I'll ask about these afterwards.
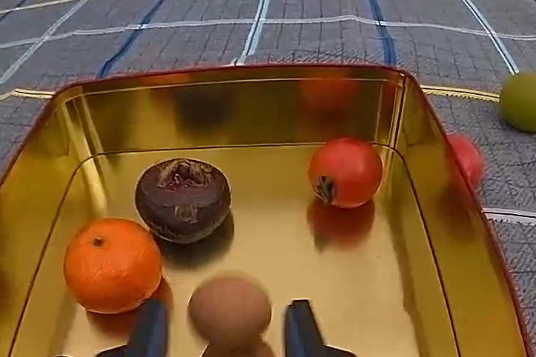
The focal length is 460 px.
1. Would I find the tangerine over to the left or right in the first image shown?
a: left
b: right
a
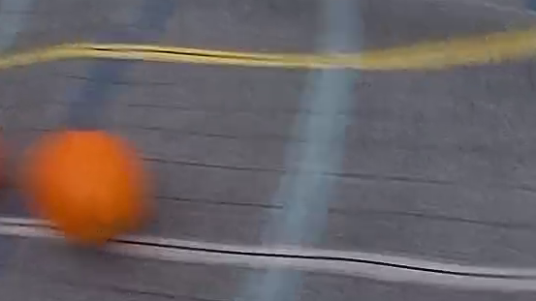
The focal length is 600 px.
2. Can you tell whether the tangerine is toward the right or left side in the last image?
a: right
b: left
b
